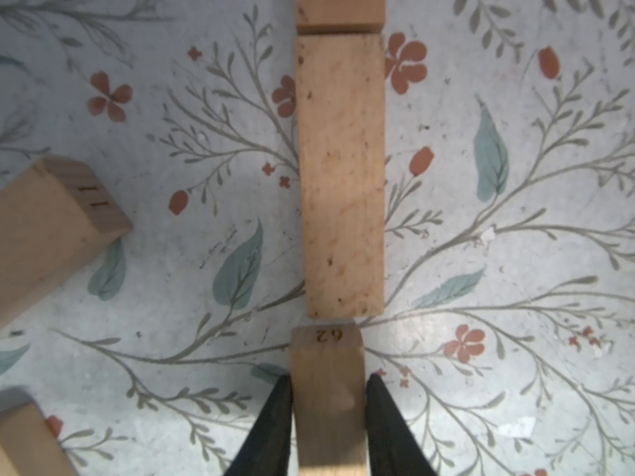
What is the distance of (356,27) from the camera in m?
0.07

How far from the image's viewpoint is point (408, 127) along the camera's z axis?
86 mm

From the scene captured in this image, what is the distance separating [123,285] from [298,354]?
6.6cm

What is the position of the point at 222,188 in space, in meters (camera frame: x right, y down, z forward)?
(-0.031, -0.015, 0.089)

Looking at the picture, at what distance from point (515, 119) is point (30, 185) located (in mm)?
147

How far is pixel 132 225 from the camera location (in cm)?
9.2

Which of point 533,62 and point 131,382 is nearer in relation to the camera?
point 533,62

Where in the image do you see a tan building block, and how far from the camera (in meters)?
(328, 404), 0.083 meters

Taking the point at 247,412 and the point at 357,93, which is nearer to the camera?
the point at 357,93

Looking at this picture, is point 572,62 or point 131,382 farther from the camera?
point 131,382

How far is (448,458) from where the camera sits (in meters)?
0.11

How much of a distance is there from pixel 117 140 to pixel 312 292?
0.08 meters

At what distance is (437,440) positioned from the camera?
4.19 inches

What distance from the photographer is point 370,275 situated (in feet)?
0.27

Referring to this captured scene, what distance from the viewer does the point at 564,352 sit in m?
0.10

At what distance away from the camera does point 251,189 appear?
0.293 feet

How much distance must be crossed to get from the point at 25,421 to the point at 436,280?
15.7 cm

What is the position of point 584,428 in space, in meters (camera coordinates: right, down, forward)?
(0.110, 0.073, 0.105)
